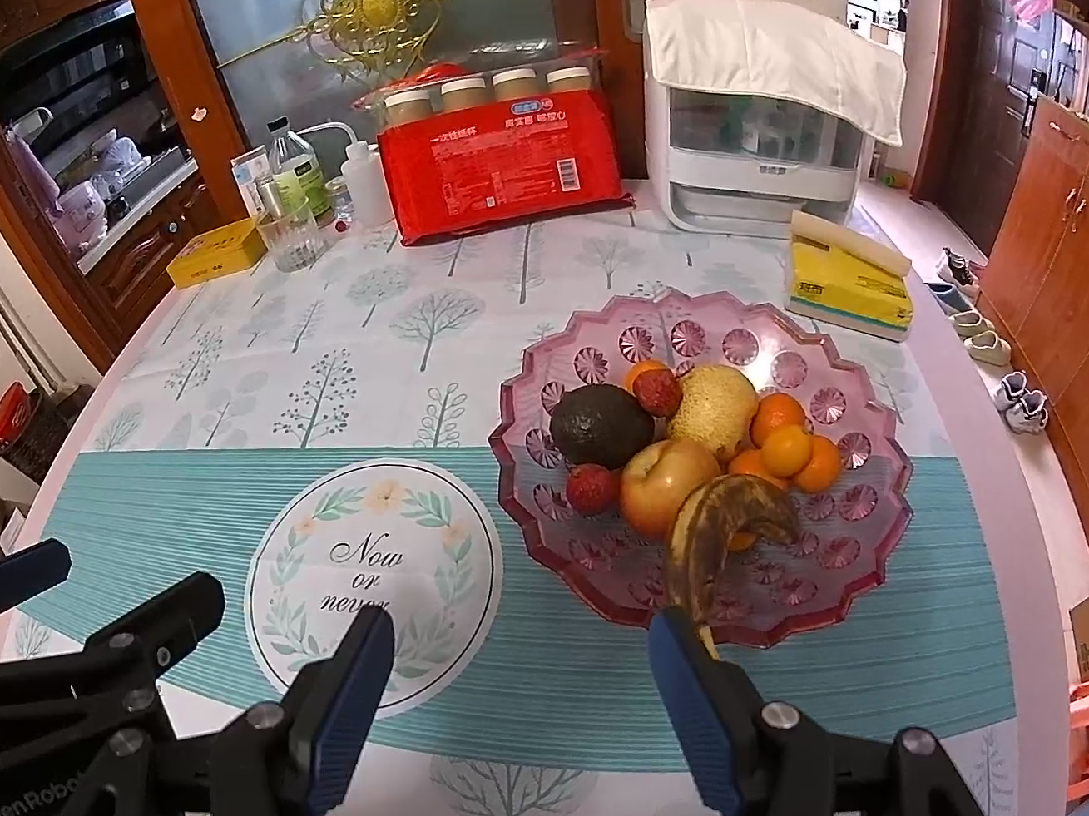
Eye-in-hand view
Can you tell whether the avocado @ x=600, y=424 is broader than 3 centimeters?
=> Yes
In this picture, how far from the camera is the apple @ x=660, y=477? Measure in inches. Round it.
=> It's 11 inches away.
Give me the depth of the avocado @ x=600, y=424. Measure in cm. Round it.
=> It's roughly 31 centimeters from the lens.
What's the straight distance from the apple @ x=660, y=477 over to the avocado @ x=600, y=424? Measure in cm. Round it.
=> About 5 centimeters.
